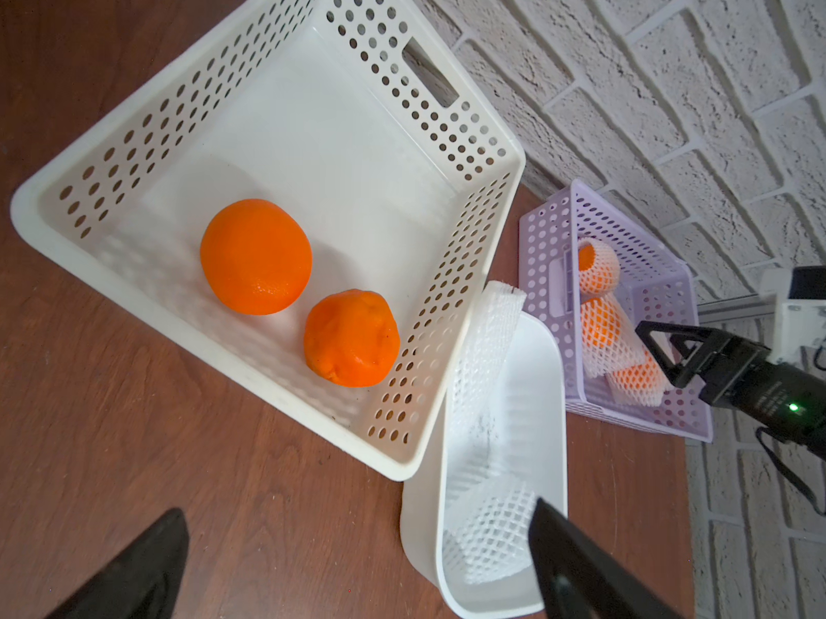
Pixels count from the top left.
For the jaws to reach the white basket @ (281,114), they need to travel 74 mm left, 101 mm up and 307 mm forward.
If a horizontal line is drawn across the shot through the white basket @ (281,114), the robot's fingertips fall below it.
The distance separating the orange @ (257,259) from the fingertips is 180 mm.
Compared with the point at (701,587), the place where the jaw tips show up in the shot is higher.
